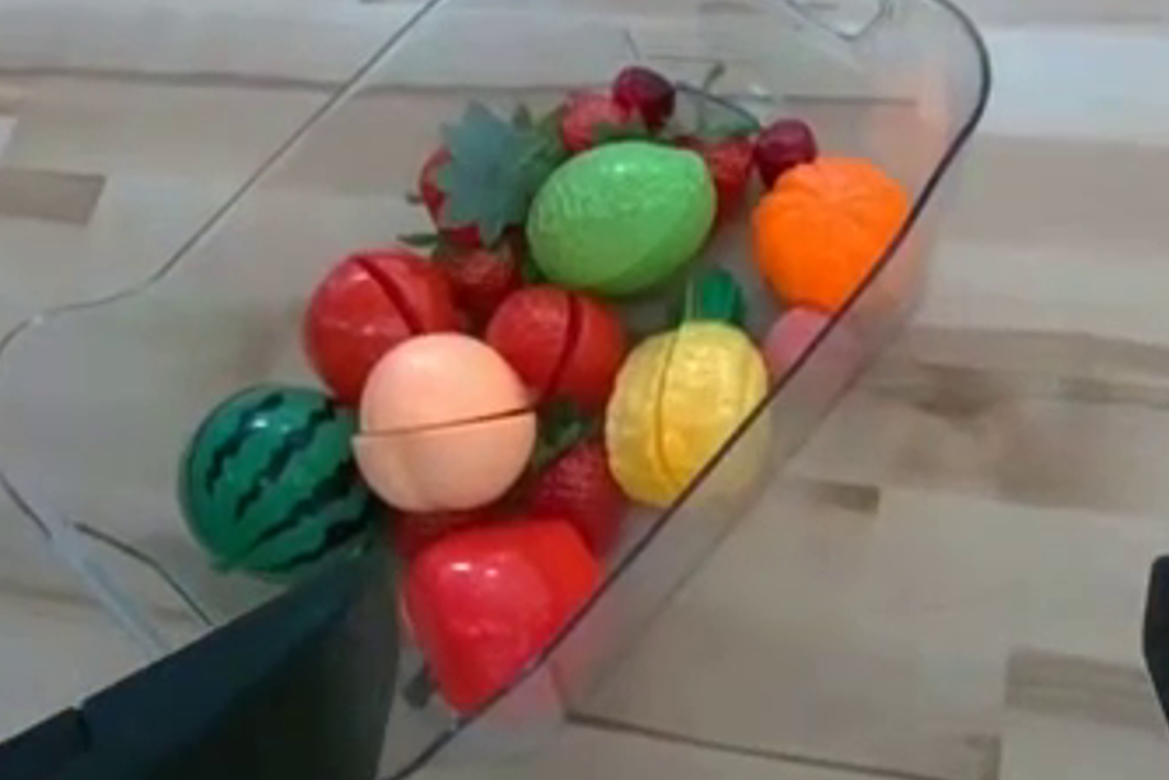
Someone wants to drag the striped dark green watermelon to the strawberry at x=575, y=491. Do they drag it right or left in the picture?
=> Right
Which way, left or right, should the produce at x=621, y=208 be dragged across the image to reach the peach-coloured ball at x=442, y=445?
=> Left
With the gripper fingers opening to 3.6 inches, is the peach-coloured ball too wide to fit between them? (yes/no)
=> No
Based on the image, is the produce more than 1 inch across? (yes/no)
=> Yes
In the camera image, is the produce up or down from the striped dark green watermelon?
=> Up
